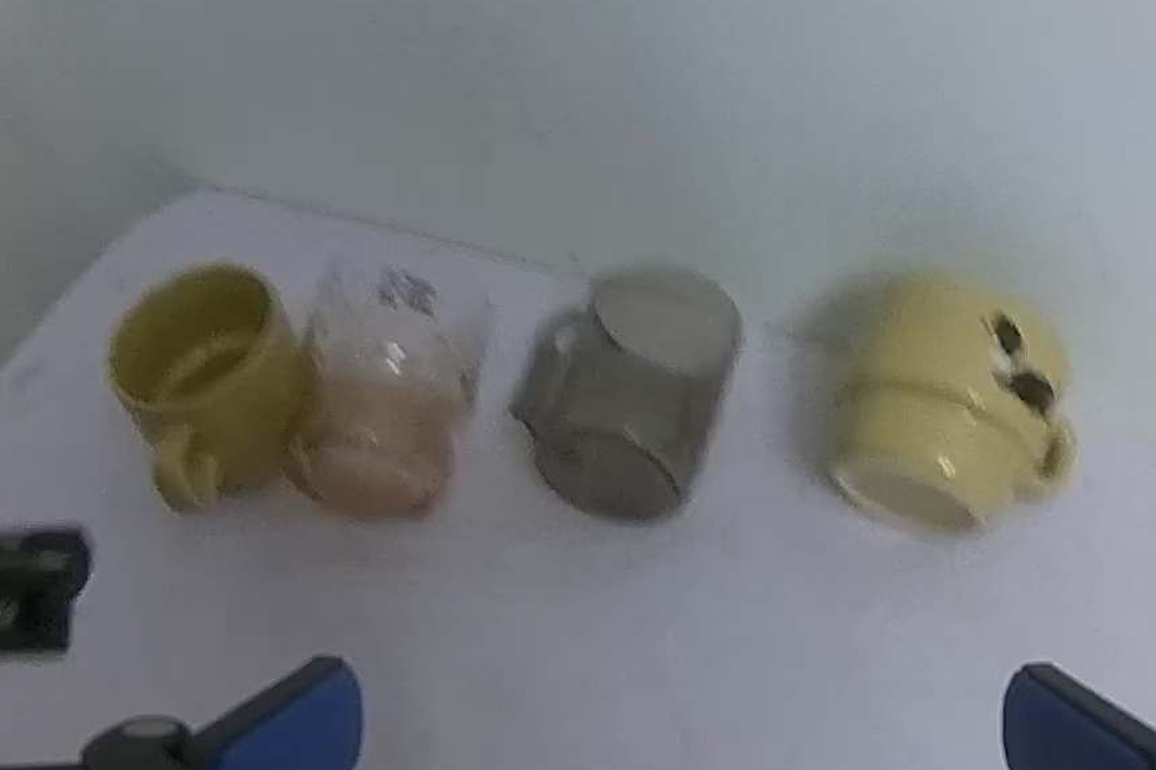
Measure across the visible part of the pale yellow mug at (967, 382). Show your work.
True size ≈ 8.8 cm
Edge pixels: (927, 528), (993, 291)
Size in the image = √((993 − 927)² + (528 − 291)²) = 246 px
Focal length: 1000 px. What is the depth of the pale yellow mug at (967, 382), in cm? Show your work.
Depth = focal length × true size / size in the image = 1000 × 8.8 / 246 = 35.8 cm
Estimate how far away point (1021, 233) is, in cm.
36.0
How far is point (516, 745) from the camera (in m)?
0.34
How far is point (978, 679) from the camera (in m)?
0.34
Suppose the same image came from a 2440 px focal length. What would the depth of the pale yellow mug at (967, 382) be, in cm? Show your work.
Depth = focal length × true size / size in the image = 2440 × 8.8 / 246 = 87.3 cm
